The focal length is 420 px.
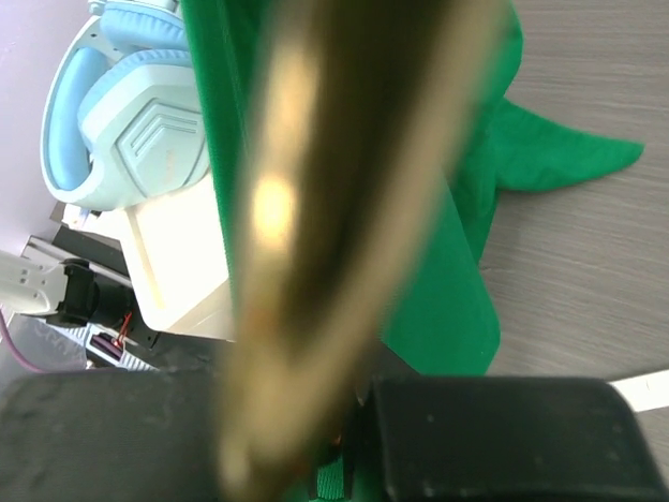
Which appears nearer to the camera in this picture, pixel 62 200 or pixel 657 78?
pixel 62 200

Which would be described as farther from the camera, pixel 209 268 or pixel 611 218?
pixel 611 218

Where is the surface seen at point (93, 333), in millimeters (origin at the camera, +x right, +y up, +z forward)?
(-398, -136, 694)

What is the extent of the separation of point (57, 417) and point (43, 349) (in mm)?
861

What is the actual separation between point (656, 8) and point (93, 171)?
634 mm

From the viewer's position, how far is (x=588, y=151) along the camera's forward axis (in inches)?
18.42

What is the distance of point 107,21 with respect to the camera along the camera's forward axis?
31.5 cm

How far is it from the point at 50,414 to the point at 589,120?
1.903ft

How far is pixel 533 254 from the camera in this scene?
0.471 m

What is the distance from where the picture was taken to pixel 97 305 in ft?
2.012

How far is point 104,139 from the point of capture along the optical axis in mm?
285

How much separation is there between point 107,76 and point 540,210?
445 mm

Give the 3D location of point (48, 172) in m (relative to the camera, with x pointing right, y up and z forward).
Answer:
(-0.253, 0.070, 0.370)

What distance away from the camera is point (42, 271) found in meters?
0.519

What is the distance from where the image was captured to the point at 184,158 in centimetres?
32.3

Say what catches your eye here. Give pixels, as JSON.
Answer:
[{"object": "blurred golden-orange bar", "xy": [307, 206]}]

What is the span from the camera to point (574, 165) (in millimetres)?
469

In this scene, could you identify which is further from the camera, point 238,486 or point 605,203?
point 605,203
